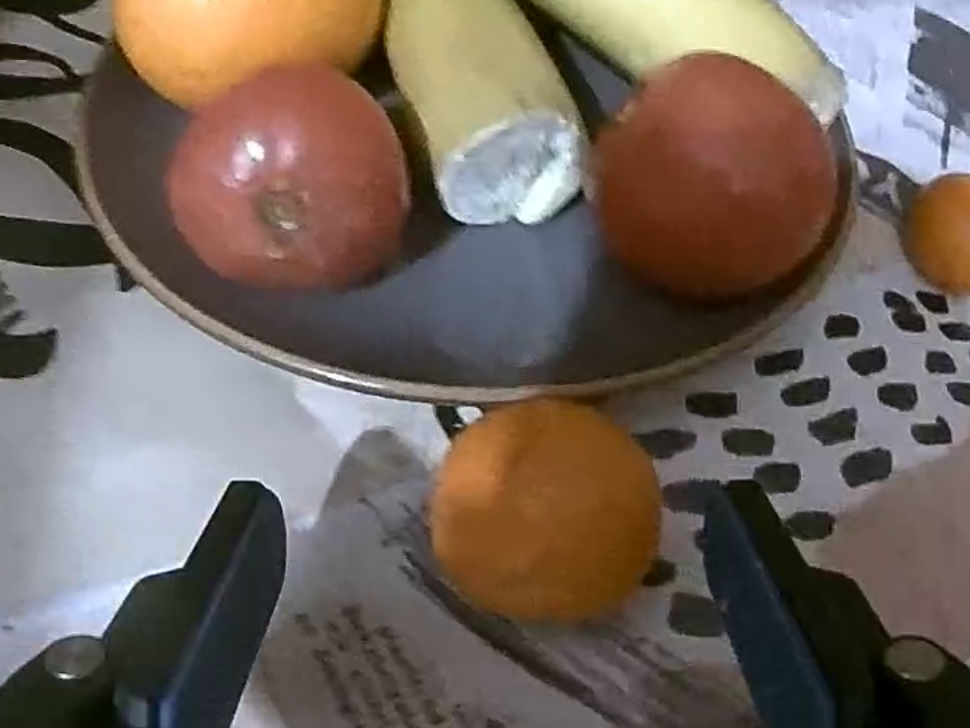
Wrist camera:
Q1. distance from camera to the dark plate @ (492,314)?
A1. Approx. 165 mm.

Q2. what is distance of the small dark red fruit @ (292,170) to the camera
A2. Approx. 139 mm.

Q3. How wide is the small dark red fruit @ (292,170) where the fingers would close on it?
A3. Approx. 45 mm.

